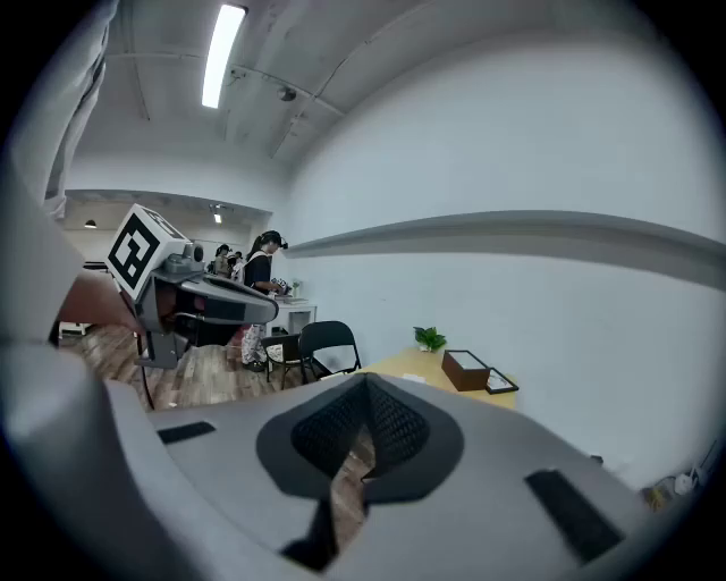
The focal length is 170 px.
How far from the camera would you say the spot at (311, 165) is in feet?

Looks like 6.9 ft.

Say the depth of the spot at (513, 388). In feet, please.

Approximately 1.8 ft.

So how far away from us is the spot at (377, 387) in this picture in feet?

That's 0.3 ft.

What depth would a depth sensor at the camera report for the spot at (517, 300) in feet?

I'd say 2.2 ft.

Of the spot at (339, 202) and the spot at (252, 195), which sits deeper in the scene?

the spot at (252, 195)

